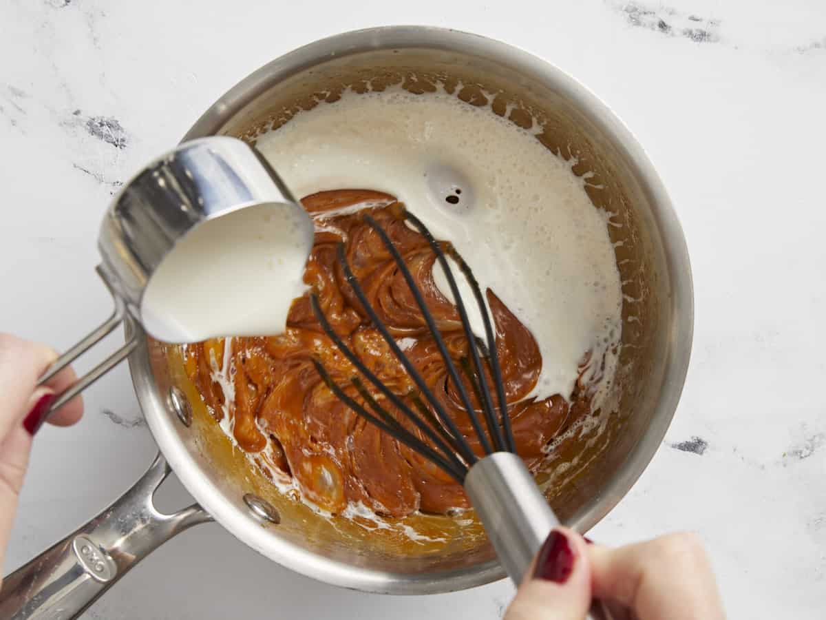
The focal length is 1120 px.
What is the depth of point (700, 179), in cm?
49.2
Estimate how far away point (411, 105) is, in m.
0.467
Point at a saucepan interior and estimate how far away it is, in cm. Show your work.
Location: (643, 313)
Endpoints: (345, 585), (552, 69)
Span in the image = sqrt((552 - 345)**2 + (585 - 69)**2) = 556 px
True span ~ 21.3 cm
Distance = focal length * true span / span in the image = 1120 * 21.3 / 556 = 42.9 cm
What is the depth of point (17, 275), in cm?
48.7
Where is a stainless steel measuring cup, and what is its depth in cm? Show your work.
Location: (164, 226)
Endpoints: (40, 381), (240, 141)
Span in the image = sqrt((240 - 40)**2 + (381 - 141)**2) = 312 px
True span ~ 10.1 cm
Distance = focal length * true span / span in the image = 1120 * 10.1 / 312 = 36.3 cm
